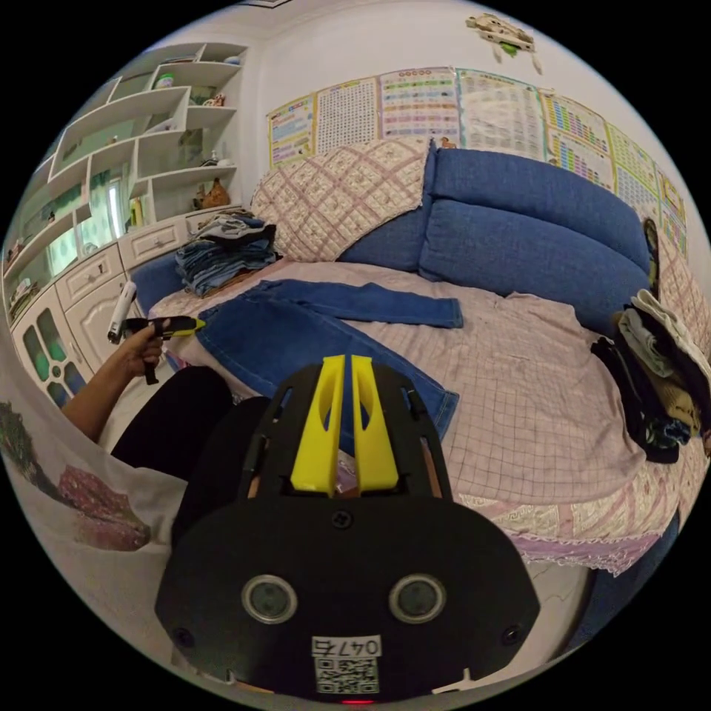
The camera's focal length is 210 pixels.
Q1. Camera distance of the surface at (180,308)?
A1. About 84.9 centimeters

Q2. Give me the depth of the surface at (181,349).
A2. About 57.8 centimeters

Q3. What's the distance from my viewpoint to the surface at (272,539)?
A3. About 3.9 centimeters

